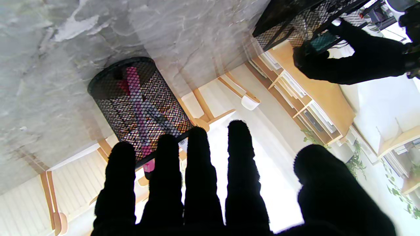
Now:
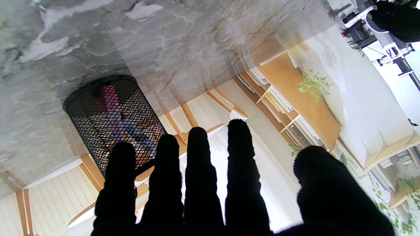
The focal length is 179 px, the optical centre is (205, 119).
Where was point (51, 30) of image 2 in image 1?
[84, 8]
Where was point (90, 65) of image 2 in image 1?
[115, 45]
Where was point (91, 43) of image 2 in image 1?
[118, 22]
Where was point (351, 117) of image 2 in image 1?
[367, 103]
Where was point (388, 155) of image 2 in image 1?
[403, 141]
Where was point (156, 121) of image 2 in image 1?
[175, 104]
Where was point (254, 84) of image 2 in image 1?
[267, 69]
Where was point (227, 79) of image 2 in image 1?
[239, 64]
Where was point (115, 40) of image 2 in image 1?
[140, 19]
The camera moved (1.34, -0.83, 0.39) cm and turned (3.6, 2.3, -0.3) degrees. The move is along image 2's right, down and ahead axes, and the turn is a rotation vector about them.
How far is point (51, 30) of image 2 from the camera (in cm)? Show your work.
Match in image 1: (84, 8)
Lens distortion: small
Corrected for the turn = (84, 8) rotated by (-3.6, -2.3, 0.3) degrees = (78, 20)
Parallax in x = 78 - 51 = 27 px
Pixels from centre = 78 - 205 = -127 px
Depth = (focal length * move right - pixels from centre * move ahead) / parallax = (179 * 1.34 - (-127) * 0.39) / 27 = (239.86 - (-49.53)) / 27 = 289.39 / 27 = 10.7 cm
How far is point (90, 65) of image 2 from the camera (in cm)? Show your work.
Match in image 1: (115, 45)
Lens distortion: small
Corrected for the turn = (115, 45) rotated by (-3.6, -2.3, 0.3) degrees = (108, 56)
Parallax in x = 108 - 90 = 18 px
Pixels from centre = 108 - 205 = -97 px
Depth = (focal length * move right - pixels from centre * move ahead) / parallax = (179 * 1.34 - (-97) * 0.39) / 18 = (239.86 - (-37.83)) / 18 = 277.69 / 18 = 15.4 cm
